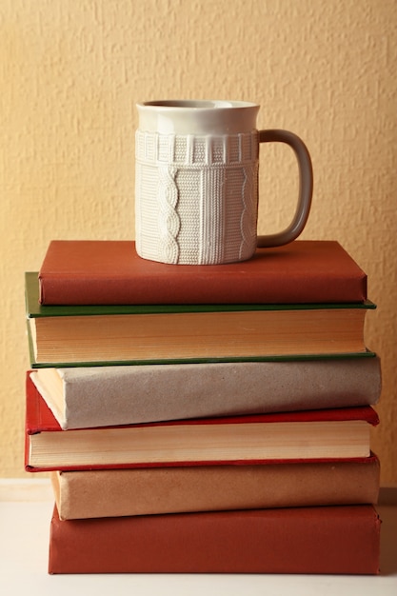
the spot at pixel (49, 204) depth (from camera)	102 centimeters
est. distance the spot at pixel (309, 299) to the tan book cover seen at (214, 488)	14 centimeters
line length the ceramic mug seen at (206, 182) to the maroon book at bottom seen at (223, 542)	23 centimeters
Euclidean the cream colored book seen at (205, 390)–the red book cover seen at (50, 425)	10 centimeters
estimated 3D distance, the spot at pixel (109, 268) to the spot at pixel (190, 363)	8 centimeters
